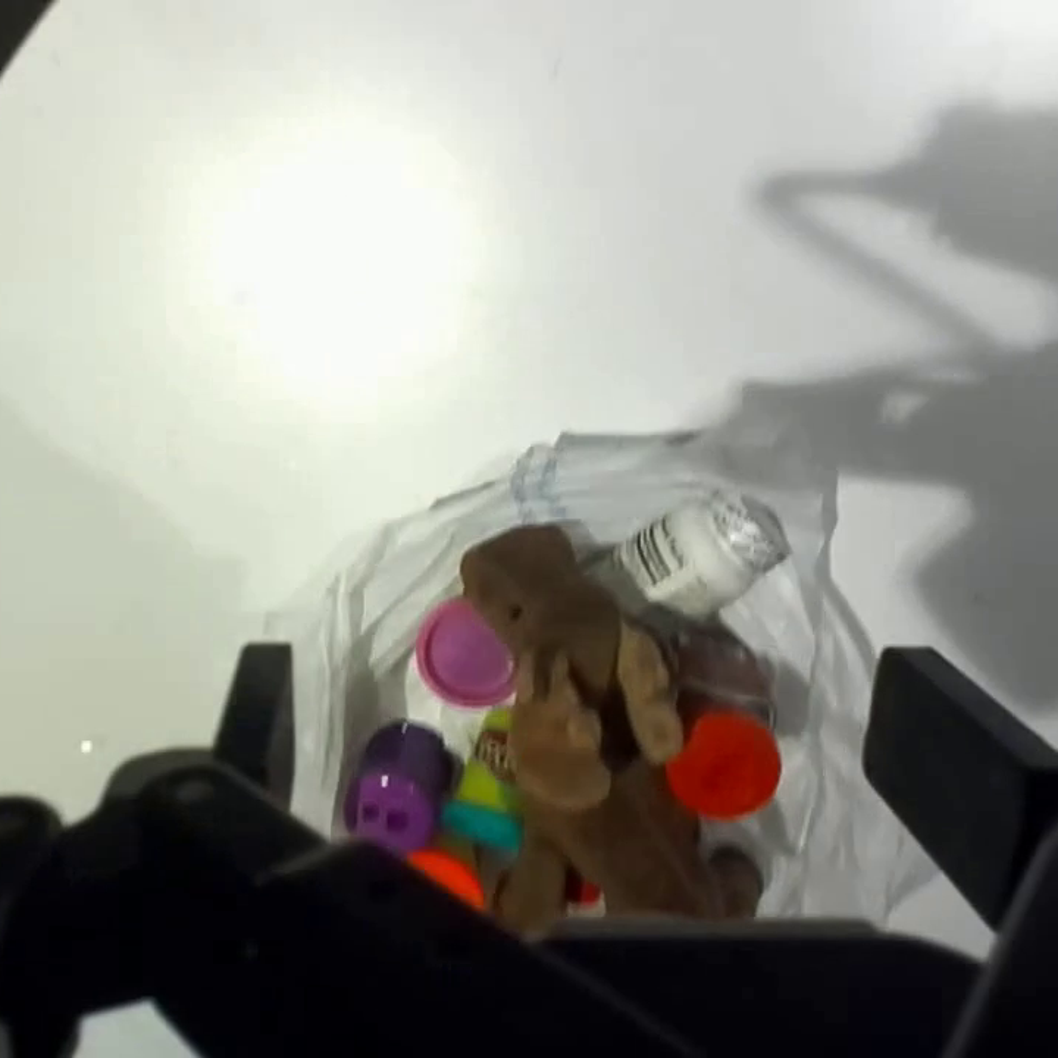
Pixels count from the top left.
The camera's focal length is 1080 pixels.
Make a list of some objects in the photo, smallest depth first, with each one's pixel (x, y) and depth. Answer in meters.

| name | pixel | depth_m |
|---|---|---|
| orange lid | [728, 767] | 0.419 |
| white bottle | [694, 560] | 0.442 |
| brown plush toy | [637, 844] | 0.442 |
| brown plush toy | [529, 585] | 0.450 |
| pink round lid | [459, 657] | 0.492 |
| purple container | [401, 781] | 0.505 |
| yellow green container | [482, 807] | 0.509 |
| clear plastic bag | [826, 845] | 0.512 |

